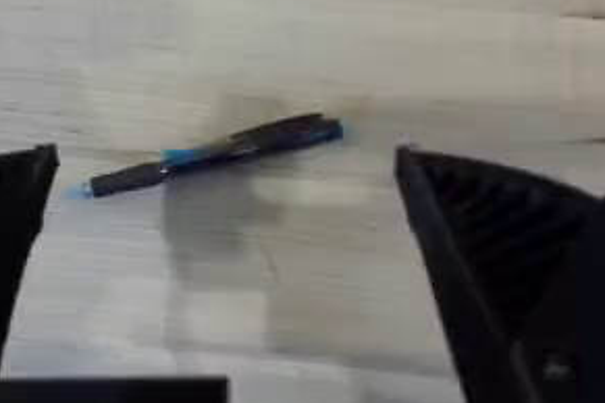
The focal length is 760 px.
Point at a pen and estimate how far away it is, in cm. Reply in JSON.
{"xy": [308, 129], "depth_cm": 37.1}
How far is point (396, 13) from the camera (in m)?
0.382
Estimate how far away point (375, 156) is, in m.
0.379
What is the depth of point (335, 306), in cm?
37.5
